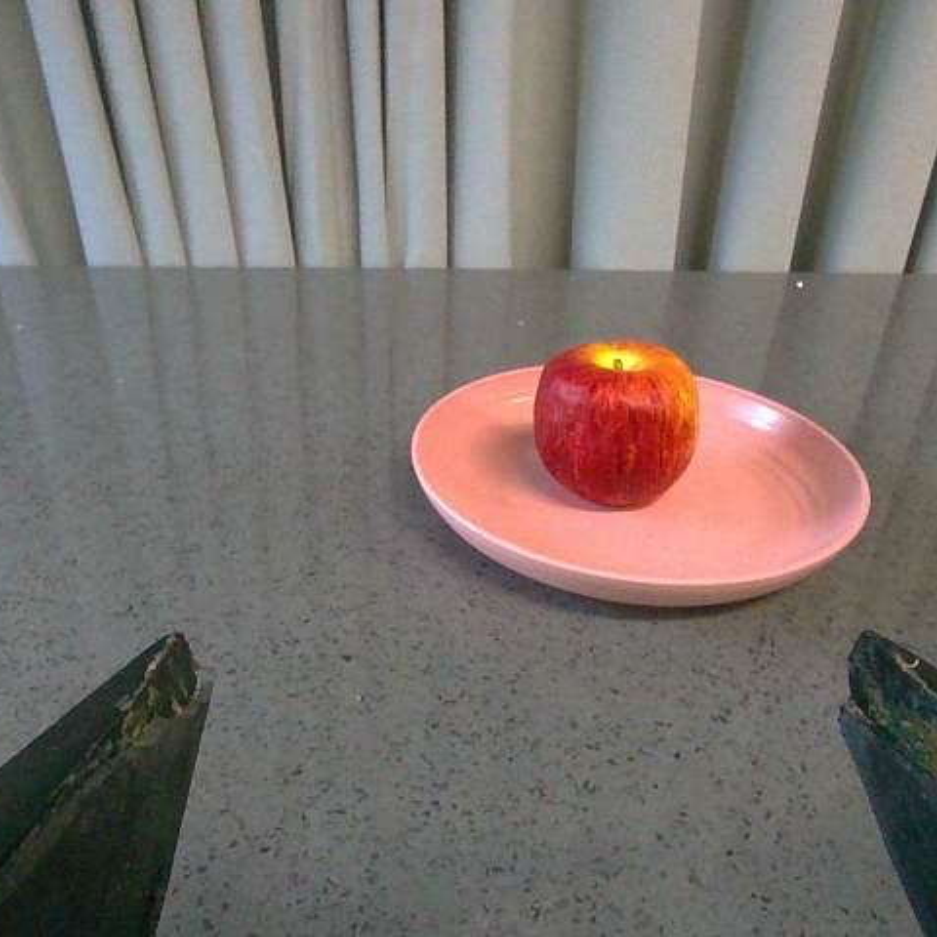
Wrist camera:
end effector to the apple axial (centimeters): 20.6
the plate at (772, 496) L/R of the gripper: right
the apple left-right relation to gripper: right
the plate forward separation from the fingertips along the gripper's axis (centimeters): 22.4
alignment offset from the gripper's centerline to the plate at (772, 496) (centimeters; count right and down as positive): [14.3, 11.4]
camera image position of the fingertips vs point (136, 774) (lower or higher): higher
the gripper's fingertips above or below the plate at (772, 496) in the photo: below
